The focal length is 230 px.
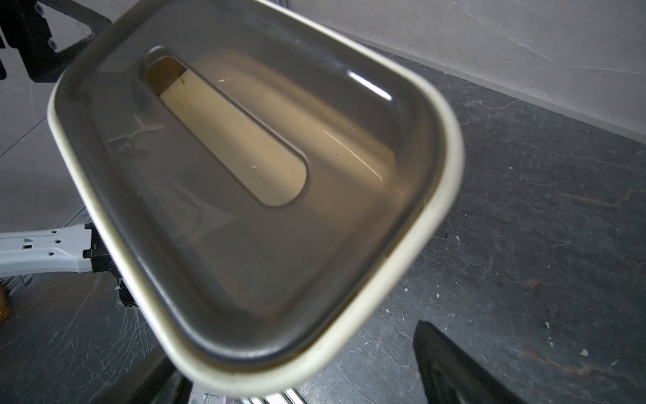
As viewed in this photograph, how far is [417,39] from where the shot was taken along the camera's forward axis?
1.857 ft

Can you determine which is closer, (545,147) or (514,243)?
(514,243)

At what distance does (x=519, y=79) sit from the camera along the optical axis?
0.488 meters

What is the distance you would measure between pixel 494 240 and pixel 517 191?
0.106m

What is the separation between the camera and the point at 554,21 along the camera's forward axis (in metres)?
0.397

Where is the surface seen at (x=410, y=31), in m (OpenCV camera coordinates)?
(0.247, -0.397, 0.561)

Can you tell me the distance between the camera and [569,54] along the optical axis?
0.413 metres

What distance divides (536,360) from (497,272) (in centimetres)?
11.9

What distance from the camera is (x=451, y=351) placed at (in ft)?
0.241

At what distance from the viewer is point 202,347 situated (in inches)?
2.71

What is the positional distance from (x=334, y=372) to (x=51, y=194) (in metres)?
0.770

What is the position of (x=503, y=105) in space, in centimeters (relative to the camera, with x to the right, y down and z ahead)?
(42.4, -19.9, 49.8)

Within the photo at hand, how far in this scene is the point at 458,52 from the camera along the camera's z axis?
52.9 cm

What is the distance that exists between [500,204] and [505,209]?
0.037 feet

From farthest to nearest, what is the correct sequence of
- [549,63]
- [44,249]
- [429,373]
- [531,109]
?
[531,109], [549,63], [44,249], [429,373]

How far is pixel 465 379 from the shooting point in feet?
0.216

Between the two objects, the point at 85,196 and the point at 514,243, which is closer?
the point at 85,196

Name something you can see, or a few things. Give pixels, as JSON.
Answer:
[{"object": "box", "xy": [244, 174]}]
